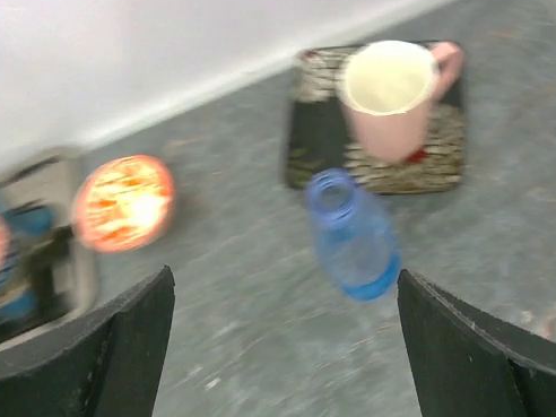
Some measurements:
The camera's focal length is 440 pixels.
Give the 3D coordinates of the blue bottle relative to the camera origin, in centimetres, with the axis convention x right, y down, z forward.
[3.9, 0.8, 27.9]
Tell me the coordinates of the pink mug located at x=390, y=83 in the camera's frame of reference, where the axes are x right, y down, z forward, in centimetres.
[9.3, -12.8, 41.6]
